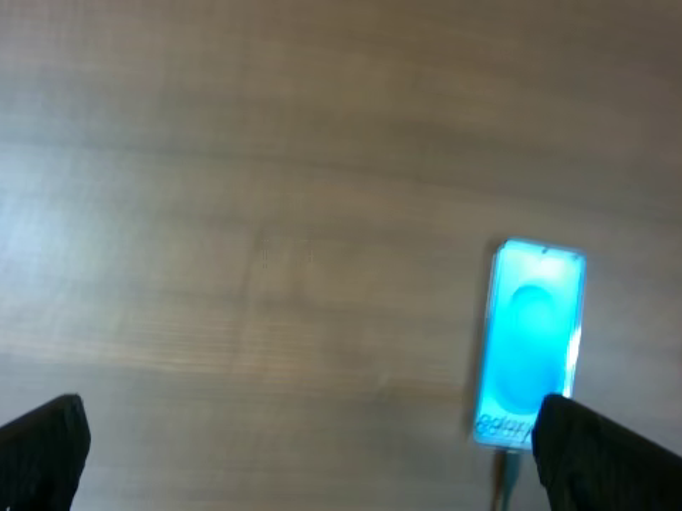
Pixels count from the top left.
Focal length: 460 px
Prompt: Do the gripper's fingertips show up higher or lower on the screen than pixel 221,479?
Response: higher

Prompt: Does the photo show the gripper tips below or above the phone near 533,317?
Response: below

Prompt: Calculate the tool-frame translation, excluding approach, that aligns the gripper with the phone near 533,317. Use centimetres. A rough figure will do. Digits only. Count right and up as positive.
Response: (16, -12)

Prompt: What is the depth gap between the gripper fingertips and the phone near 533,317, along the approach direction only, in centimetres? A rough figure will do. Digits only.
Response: 21

